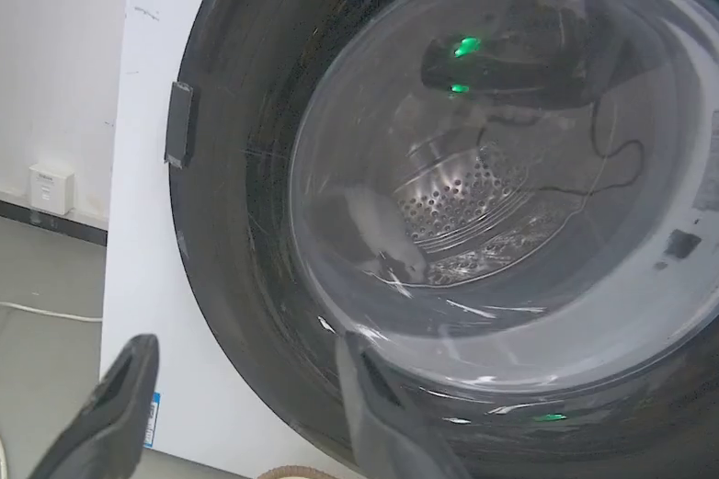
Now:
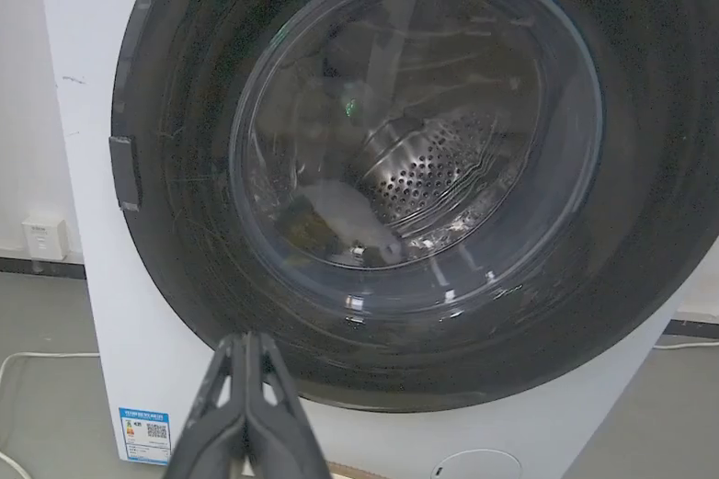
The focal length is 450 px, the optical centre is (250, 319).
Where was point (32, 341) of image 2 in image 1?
[19, 292]
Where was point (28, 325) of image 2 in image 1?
[18, 275]
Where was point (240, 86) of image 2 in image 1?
[324, 61]
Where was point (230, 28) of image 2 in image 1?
out of view
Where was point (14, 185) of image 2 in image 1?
[29, 127]
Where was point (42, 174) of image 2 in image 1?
[61, 121]
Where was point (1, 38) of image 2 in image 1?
out of view
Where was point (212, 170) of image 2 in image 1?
[273, 144]
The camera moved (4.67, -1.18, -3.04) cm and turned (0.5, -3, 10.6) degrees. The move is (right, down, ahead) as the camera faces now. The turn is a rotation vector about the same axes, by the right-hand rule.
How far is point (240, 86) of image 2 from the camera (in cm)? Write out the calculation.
In image 1: (324, 61)
Lens distortion: small
Without the rotation = (324, 61) rotated by (-0.5, 3, -10.6) degrees = (299, 53)
Parallax in x = 299 - 240 = 59 px
Pixels from centre = 299 - 250 = 49 px
Depth = (focal length × move right - pixels from centre × move ahead) / parallax = (450 × 4.67 - 49 × (-3.04)) / 59 = (2101.5 - (-148.96)) / 59 = 2250.46 / 59 = 38.1 cm
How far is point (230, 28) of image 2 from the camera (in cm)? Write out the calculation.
In image 1: out of view, so can't triangulate
Depth by eye ≈ 33.6 cm
